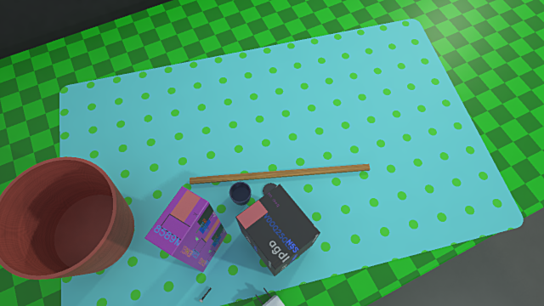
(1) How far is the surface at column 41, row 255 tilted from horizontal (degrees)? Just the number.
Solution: 81
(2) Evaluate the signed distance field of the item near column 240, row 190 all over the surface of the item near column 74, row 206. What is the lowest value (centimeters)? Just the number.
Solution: 13.2
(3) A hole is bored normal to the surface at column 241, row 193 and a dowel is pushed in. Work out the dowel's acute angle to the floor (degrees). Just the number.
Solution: 89
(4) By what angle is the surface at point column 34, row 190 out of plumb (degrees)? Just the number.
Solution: 8
